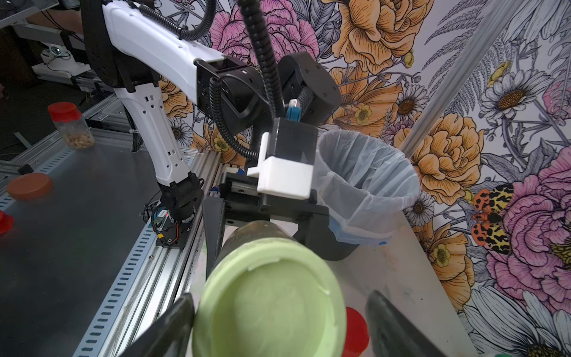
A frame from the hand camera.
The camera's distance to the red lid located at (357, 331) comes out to 347 millimetres.
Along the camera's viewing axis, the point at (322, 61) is 598 millimetres out.
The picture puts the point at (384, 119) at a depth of 710 millimetres.
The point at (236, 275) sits 79 millimetres from the camera.
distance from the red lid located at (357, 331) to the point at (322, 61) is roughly 636 millimetres
